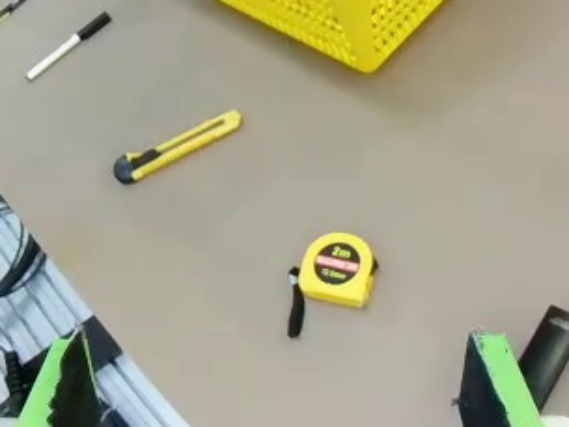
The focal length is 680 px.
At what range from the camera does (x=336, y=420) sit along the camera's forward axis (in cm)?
51.2

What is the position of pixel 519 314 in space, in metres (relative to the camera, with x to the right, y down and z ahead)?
(0.186, 0.083, 0.513)

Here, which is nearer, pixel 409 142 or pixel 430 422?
pixel 430 422

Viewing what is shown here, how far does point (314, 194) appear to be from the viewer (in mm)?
623

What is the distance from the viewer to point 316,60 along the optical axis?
0.707 m

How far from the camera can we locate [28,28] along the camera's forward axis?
35.24 inches

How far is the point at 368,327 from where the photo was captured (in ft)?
1.783

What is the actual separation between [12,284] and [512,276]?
0.614 metres

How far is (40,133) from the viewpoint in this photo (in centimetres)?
77.3

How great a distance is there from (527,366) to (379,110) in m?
0.297

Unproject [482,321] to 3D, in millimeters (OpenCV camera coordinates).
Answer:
(156, 88, 519)

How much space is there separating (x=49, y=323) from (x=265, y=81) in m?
0.406

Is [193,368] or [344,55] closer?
[193,368]

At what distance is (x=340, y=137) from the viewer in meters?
0.648

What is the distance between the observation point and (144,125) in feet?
2.395

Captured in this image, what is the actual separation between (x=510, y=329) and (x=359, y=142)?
231 mm

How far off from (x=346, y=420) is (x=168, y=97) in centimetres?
41.2

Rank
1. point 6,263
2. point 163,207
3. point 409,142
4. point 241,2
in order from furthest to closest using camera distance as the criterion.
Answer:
1. point 6,263
2. point 241,2
3. point 163,207
4. point 409,142

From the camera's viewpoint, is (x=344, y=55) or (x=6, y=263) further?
(x=6, y=263)

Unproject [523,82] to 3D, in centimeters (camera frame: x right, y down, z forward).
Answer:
(23.2, -12.3, 61.9)

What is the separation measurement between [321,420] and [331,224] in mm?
176

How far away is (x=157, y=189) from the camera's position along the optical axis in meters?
0.677

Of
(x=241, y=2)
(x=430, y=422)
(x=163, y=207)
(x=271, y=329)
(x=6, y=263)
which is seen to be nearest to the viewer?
(x=430, y=422)
